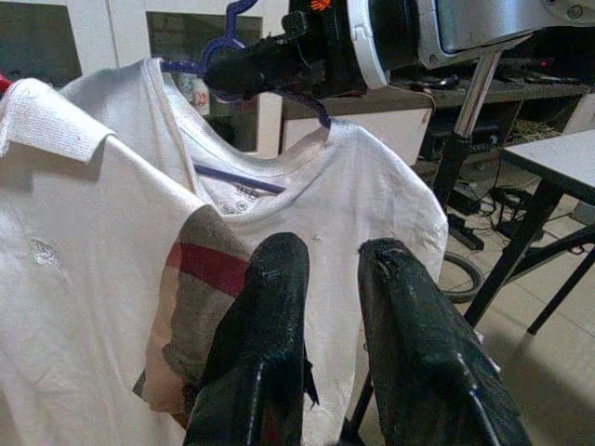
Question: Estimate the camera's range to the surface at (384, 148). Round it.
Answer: approx. 0.28 m

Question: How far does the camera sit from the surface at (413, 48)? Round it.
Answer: approx. 0.20 m

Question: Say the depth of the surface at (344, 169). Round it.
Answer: approx. 0.30 m

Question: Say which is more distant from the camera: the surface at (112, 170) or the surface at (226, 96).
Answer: the surface at (226, 96)

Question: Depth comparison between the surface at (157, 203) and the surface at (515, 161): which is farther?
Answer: the surface at (515, 161)

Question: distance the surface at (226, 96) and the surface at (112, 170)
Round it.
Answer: approx. 0.10 m

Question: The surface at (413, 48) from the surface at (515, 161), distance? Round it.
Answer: approx. 0.48 m

